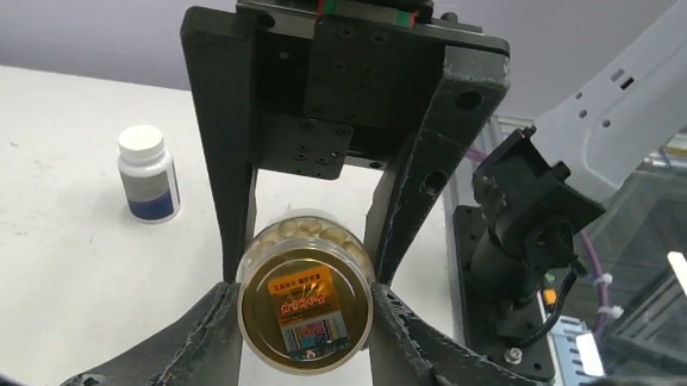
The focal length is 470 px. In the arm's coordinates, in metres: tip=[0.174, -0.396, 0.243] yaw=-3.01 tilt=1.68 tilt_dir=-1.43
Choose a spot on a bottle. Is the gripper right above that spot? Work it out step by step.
Bottle: pixel (304, 272)
Going straight down, the gripper lands at: (306, 294)
Error right in the picture ≈ -0.002 m
Error up in the picture ≈ -0.005 m (as if seen from straight overhead; perspective puts the point's pixel above the landing spot)
Picture right, in the arm's axes = (cos(yaw), sin(yaw)) = (cos(-3.01), sin(-3.01)) = (-0.991, -0.131)
Picture up, in the arm's axes = (-sin(yaw), cos(yaw)) = (0.131, -0.991)
Move = error right × picture right + error up × picture up = -0.002 × (-0.991, -0.131) + (-0.005) × (0.131, -0.991) = (0.001, 0.005) m
New position = tip + move = (0.174, -0.396) + (0.001, 0.005) = (0.175, -0.391) m
Length of the move = √(0.001² + 0.005²) = 0.005 m
Lined up (within 0.02 m)? 0.005 < 0.02, so yes
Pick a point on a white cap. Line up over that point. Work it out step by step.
White cap: pixel (141, 143)
Going straight down, the gripper lands at: (306, 294)
Error right in the picture ≈ -0.143 m
Error up in the picture ≈ 0.257 m
Picture right, in the arm's axes = (cos(yaw), sin(yaw)) = (cos(-3.01), sin(-3.01)) = (-0.991, -0.131)
Picture up, in the arm's axes = (-sin(yaw), cos(yaw)) = (0.131, -0.991)
Move = error right × picture right + error up × picture up = -0.143 × (-0.991, -0.131) + 0.257 × (0.131, -0.991) = (0.175, -0.236) m
New position = tip + move = (0.174, -0.396) + (0.175, -0.236) = (0.349, -0.632) m
Length of the move = √(0.175² + (-0.236)²) = 0.294 m
Lined up before the move (within 0.02 m)? 0.294 ≥ 0.02, so no
